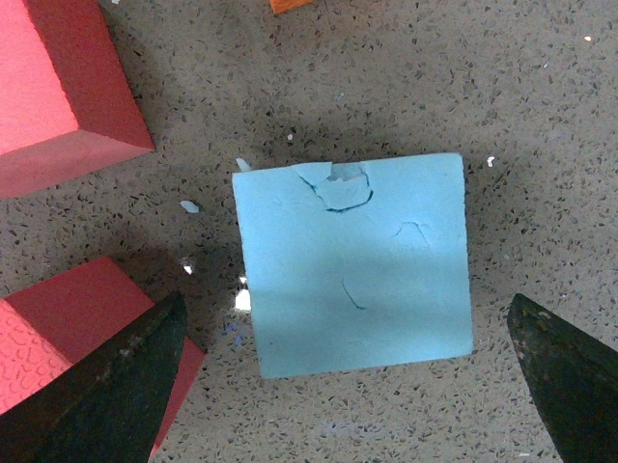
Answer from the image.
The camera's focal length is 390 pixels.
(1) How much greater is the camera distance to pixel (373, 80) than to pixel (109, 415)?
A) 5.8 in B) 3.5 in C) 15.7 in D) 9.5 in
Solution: B
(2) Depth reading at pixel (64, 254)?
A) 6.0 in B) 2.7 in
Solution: A
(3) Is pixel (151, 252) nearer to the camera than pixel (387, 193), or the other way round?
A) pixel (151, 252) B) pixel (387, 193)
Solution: B
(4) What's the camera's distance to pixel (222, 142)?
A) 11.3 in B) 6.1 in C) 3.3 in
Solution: B
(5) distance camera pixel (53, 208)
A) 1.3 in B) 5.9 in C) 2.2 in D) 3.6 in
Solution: B
